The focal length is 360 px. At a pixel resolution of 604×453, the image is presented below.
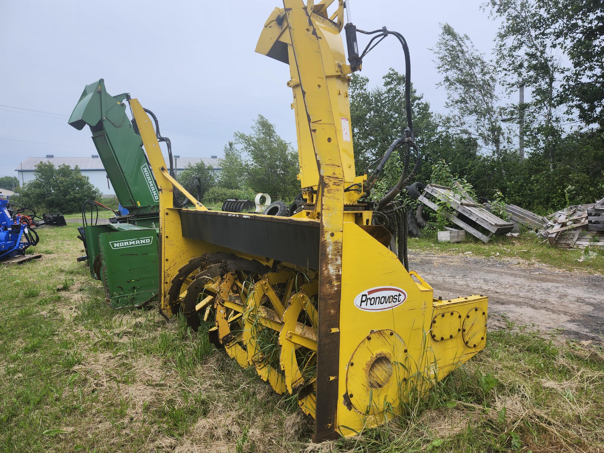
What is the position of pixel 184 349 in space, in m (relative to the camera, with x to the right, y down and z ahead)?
(-0.99, 1.04, 3.04)

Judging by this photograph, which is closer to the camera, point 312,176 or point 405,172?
point 405,172

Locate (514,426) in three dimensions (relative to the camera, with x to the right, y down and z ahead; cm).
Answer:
(109, 103, 185)

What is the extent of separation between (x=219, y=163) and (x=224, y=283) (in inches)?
1339

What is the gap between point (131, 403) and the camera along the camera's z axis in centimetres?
233

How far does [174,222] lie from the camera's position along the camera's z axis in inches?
142

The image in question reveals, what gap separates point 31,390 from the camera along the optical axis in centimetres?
247

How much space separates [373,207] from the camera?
3.82 meters

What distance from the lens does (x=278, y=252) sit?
225 cm

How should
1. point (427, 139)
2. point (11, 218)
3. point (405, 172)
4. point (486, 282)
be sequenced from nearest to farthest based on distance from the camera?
1. point (405, 172)
2. point (486, 282)
3. point (11, 218)
4. point (427, 139)

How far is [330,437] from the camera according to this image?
1689mm

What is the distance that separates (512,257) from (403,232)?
17.4 ft

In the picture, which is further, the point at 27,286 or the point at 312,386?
the point at 27,286

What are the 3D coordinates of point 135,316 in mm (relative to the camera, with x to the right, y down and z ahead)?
(-1827, 984, 3955)

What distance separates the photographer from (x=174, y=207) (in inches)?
143

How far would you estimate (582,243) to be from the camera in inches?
288

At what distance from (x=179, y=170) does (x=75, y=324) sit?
173 feet

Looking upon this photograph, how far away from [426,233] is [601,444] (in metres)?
8.12

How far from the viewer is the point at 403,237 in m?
2.94

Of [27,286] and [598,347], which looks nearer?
[598,347]

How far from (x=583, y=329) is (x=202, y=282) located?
3569 mm

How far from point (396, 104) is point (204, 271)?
19.4 m

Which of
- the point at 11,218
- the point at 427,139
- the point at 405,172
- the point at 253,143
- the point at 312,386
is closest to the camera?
the point at 312,386
